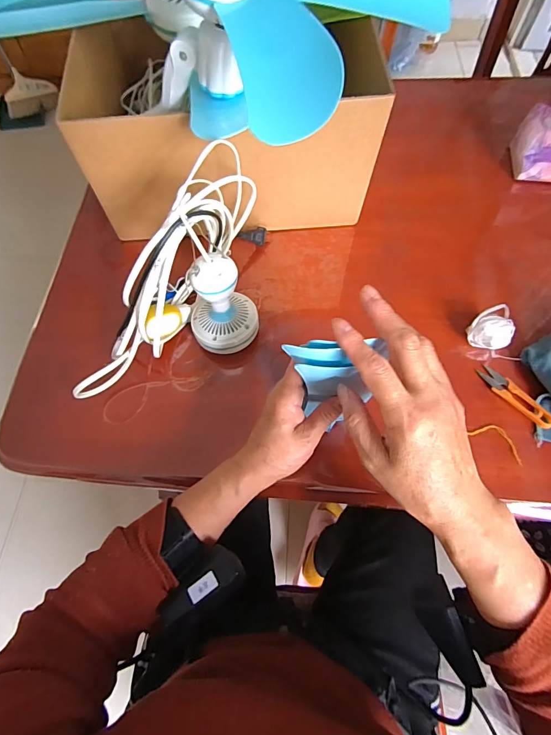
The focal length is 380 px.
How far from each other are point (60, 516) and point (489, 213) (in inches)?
52.91

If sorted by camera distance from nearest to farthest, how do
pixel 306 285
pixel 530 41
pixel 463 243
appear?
pixel 306 285 < pixel 463 243 < pixel 530 41

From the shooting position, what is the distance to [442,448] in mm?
257

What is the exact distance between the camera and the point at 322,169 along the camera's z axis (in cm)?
48.4

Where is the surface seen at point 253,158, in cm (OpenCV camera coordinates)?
(-2.8, -25.7, 45.4)

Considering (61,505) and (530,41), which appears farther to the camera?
(530,41)

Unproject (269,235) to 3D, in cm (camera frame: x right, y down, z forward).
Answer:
(-1.0, -20.4, 57.4)

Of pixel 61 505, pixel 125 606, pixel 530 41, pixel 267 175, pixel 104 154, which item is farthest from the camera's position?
pixel 530 41

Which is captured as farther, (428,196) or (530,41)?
(530,41)

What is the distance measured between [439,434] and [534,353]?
30.1cm

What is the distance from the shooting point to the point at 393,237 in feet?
1.92

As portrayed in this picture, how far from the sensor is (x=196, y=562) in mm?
322

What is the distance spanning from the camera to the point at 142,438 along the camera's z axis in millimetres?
508

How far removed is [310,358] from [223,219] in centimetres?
24.5

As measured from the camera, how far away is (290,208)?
0.54 metres

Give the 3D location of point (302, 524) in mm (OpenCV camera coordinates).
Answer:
(72, 441, 1095)

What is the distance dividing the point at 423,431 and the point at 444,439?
1.7 centimetres

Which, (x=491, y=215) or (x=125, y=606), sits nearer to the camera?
(x=125, y=606)

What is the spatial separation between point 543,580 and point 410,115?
696 mm

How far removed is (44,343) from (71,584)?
31.4 centimetres

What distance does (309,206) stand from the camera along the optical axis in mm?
542

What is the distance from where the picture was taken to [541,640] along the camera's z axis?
9.84 inches

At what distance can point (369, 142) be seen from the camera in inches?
17.58
